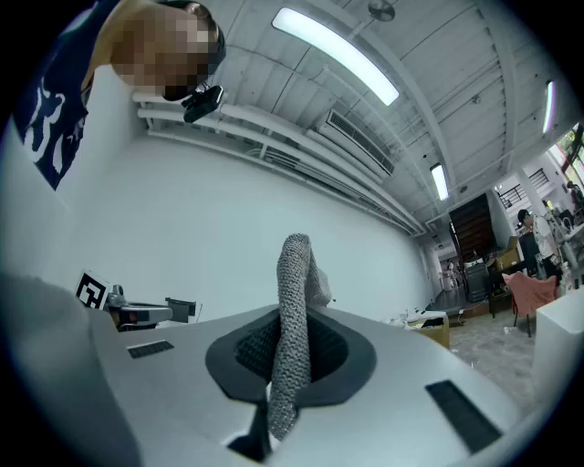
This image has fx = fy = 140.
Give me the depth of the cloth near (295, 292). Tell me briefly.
It's roughly 0.09 metres from the lens.
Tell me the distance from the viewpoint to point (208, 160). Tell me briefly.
About 1.22 metres.
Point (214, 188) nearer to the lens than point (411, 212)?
yes
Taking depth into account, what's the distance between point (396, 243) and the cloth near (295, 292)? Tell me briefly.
roughly 3.49 metres
